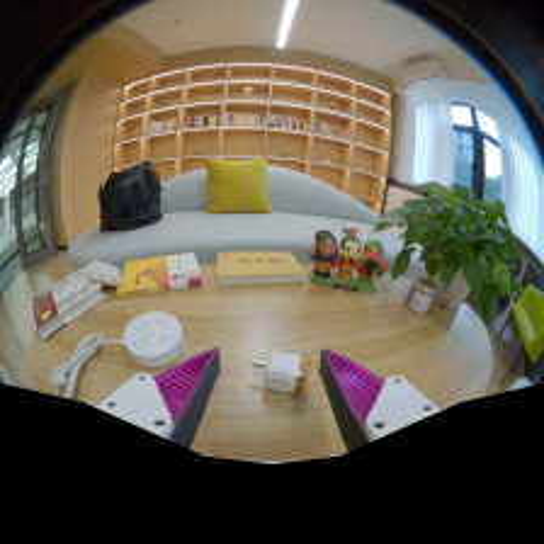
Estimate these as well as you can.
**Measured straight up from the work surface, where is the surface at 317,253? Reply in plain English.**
It's 73 mm up.

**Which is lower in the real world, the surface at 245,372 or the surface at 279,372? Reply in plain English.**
The surface at 245,372 is lower.

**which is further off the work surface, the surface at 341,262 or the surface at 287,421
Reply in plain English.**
The surface at 341,262 is higher.

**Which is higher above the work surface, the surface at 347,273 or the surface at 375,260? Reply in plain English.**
It's the surface at 375,260.

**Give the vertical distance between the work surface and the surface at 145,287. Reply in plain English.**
It's 17 mm up.

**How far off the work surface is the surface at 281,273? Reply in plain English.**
Its height is 22 mm.

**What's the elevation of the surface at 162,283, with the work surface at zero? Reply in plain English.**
Its height is 18 mm.

